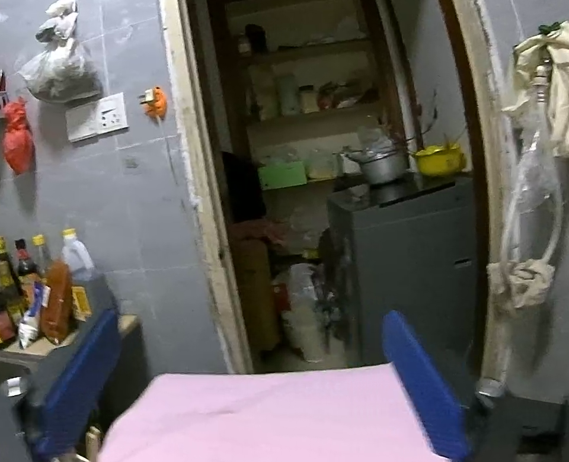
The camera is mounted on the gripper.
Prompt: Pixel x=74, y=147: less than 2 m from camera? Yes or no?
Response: Yes

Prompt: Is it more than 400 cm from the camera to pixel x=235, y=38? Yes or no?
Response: No

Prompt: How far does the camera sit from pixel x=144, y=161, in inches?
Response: 30.6 in

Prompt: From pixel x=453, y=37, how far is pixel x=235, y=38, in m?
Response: 1.451 m

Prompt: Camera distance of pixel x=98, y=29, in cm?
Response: 70.5 cm

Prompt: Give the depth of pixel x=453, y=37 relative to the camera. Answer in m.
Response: 0.774 m

